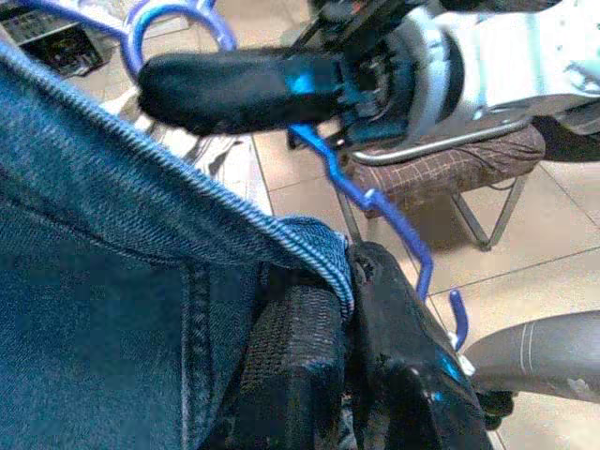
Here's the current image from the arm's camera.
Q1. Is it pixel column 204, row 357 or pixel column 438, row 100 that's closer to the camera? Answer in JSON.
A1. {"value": "pixel column 204, row 357"}

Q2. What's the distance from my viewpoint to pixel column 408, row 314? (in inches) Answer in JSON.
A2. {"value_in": 2.6}

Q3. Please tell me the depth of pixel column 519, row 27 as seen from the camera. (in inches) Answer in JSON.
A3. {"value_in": 7.0}

